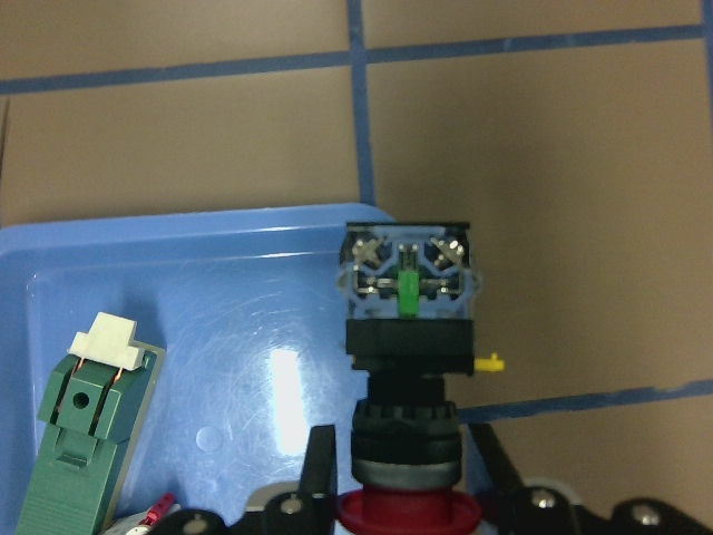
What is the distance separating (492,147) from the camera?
0.340m

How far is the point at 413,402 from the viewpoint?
146mm

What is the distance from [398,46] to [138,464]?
0.314 m

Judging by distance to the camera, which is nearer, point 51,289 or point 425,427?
point 425,427

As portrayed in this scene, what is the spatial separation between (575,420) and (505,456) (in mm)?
230

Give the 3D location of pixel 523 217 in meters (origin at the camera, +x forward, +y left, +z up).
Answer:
(0.339, -0.107, 0.034)

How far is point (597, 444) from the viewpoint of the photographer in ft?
1.099

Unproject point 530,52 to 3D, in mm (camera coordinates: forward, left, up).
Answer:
(343, -114, 144)

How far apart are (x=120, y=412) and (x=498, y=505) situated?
0.233m

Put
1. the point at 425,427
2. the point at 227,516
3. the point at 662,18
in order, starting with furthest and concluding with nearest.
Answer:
the point at 662,18, the point at 227,516, the point at 425,427

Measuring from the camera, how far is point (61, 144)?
12.97 inches

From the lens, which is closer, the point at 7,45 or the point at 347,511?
the point at 347,511

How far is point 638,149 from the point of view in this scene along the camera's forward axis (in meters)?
0.344

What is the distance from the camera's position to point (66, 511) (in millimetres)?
290

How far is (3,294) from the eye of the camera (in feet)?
1.008

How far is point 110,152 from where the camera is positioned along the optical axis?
13.01 inches

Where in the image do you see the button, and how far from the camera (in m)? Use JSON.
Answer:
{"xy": [408, 334], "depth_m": 0.155}

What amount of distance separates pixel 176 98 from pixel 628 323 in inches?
12.94
